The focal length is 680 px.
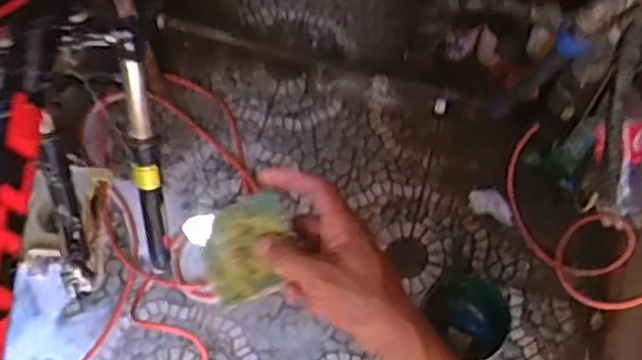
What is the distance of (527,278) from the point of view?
1.491 m

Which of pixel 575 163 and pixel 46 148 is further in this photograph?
pixel 575 163

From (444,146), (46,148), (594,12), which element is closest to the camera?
(46,148)

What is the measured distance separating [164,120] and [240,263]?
3.950 feet

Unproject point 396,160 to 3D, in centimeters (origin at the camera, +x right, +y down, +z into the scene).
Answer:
(18.0, -4.7, 161.8)

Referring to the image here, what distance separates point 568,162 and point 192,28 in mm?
984

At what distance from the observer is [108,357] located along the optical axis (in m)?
1.429

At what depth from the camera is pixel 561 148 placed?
1.579 m

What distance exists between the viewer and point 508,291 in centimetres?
147.9

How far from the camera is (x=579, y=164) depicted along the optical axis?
5.153 ft

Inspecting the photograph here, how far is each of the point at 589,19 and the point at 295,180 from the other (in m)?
0.667

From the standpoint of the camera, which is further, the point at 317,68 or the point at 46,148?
the point at 317,68

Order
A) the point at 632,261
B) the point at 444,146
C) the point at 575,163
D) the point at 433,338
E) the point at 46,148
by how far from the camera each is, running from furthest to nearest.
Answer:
the point at 444,146 → the point at 575,163 → the point at 632,261 → the point at 46,148 → the point at 433,338

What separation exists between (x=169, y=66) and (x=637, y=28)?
1.125 meters

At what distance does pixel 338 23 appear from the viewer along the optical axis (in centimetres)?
179.9

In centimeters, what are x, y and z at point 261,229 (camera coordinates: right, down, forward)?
(-4.8, 3.9, 54.2)

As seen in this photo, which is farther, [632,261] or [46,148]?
[632,261]

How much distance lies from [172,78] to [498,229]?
0.870 meters

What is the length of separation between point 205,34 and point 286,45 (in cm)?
21.9

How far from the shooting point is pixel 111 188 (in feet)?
5.051

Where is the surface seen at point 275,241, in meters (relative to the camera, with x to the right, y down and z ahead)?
(-0.035, 0.048, 0.526)

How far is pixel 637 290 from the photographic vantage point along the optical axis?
141.0cm

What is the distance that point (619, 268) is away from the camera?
143.5 cm
